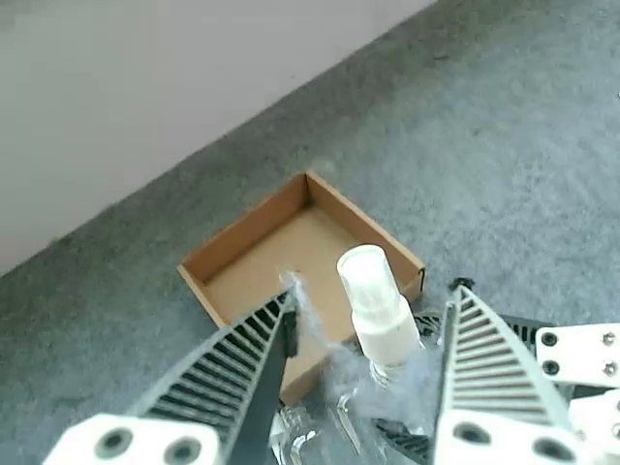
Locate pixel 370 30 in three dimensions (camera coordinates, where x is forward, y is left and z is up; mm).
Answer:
(580, -81, 265)

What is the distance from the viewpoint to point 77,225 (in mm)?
488

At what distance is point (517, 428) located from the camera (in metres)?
0.073

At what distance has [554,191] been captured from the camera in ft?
1.331

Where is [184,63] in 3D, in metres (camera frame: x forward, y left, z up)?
(0.453, 0.129, 0.173)

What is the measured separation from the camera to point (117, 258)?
1.490 feet

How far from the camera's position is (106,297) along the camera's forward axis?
0.429 metres

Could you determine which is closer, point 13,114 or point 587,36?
point 13,114

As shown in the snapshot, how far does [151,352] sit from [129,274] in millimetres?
92

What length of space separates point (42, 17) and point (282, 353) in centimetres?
37.8

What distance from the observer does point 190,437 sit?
2.97 inches

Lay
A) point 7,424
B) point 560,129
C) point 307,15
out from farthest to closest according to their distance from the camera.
point 307,15, point 560,129, point 7,424

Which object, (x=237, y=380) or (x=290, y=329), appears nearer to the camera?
(x=237, y=380)

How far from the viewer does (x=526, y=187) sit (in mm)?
413

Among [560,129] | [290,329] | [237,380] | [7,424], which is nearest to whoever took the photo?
[237,380]

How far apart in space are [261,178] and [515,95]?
0.295m

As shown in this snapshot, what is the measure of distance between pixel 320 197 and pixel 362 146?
9.8 centimetres

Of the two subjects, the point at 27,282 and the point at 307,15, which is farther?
the point at 307,15

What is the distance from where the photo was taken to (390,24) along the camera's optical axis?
0.595m

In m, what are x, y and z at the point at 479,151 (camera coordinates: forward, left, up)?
(0.448, -0.173, 0.082)

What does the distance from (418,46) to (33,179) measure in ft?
1.541

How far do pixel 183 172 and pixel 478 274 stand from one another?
33.5 centimetres

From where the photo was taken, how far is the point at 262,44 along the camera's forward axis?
49.4cm
